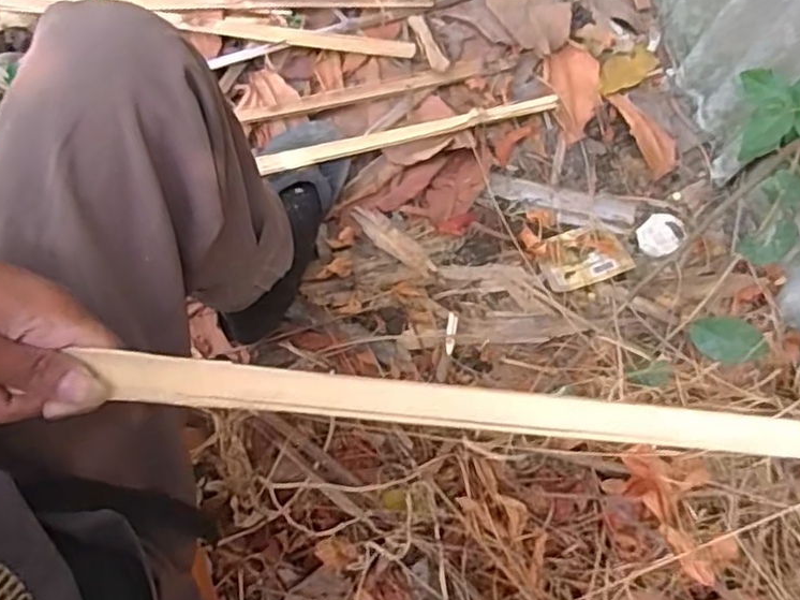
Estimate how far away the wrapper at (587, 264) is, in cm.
84.2
